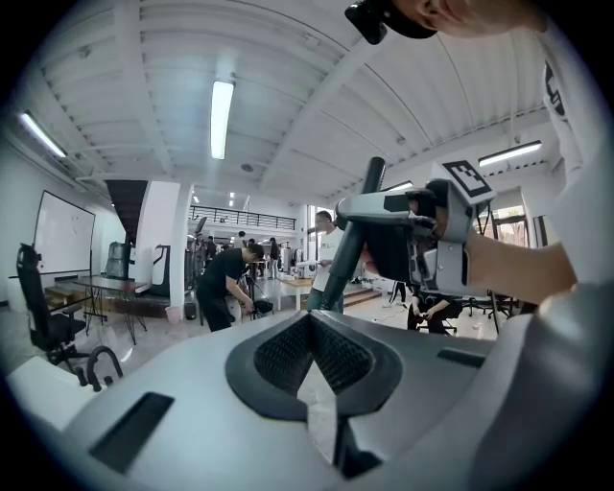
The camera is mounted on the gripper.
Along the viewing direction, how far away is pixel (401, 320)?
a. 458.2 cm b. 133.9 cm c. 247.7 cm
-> c
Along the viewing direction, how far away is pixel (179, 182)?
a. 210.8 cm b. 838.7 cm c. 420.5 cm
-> a
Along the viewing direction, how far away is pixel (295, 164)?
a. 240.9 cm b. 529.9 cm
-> a
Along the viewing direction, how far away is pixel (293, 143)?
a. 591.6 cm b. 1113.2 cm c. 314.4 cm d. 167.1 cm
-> d
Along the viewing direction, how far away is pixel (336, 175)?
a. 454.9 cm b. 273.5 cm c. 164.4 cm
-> b
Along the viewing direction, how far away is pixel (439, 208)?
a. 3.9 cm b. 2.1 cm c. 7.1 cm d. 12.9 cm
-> d
